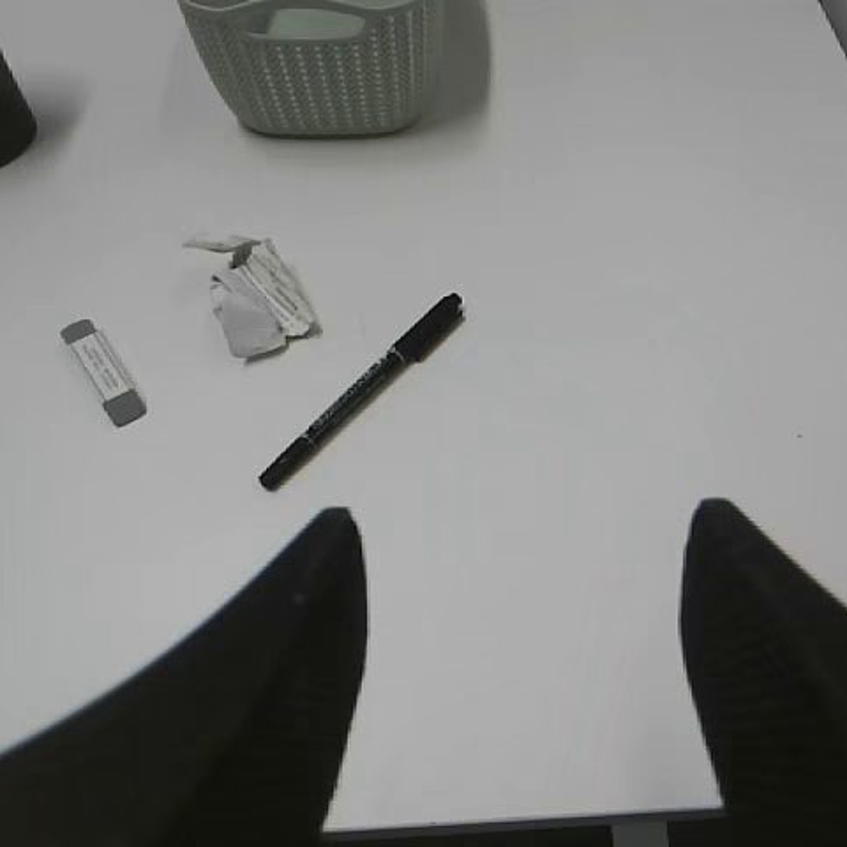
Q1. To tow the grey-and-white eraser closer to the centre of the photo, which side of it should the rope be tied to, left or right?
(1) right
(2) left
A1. 1

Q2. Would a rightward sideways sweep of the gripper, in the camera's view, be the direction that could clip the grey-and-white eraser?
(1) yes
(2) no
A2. 2

